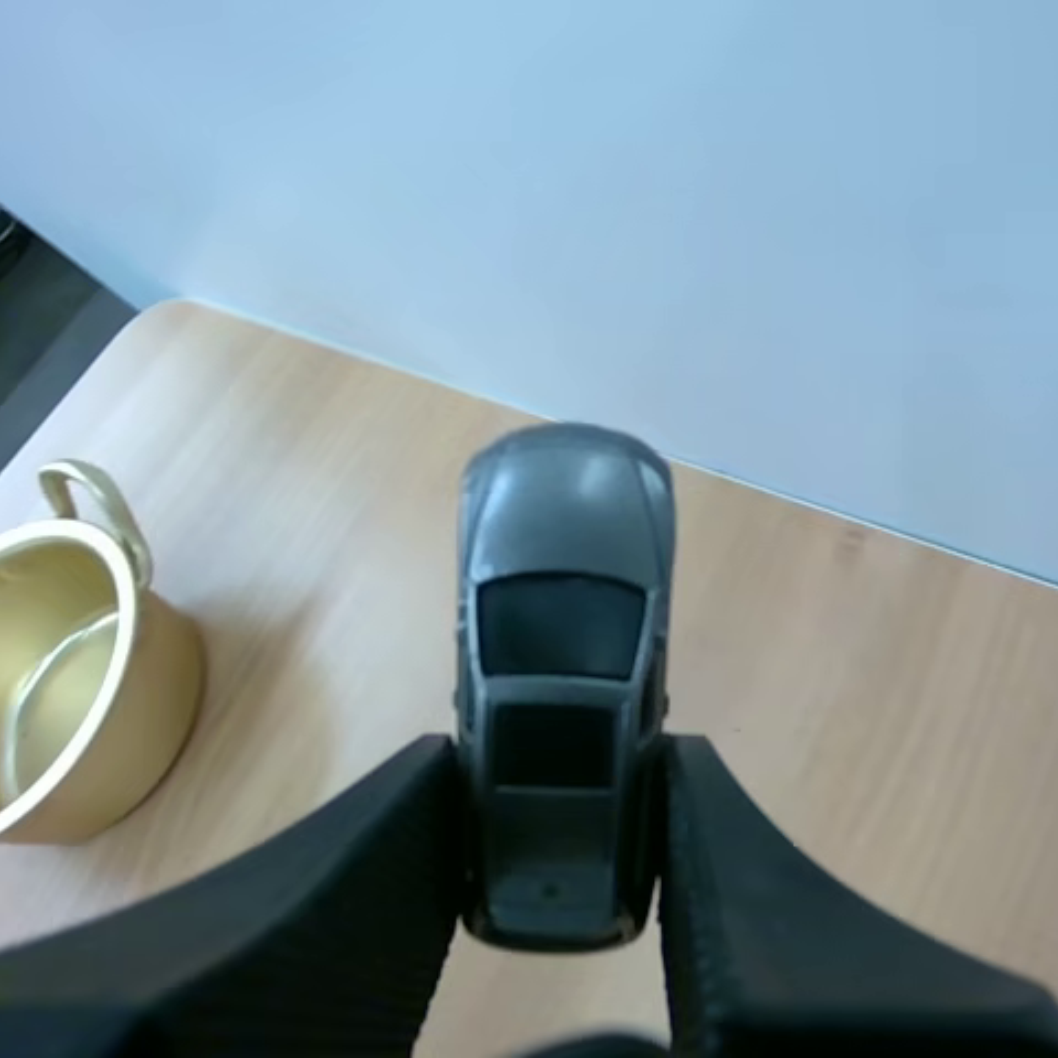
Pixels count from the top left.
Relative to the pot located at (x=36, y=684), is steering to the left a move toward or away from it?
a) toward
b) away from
a
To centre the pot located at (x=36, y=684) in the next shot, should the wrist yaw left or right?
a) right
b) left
b
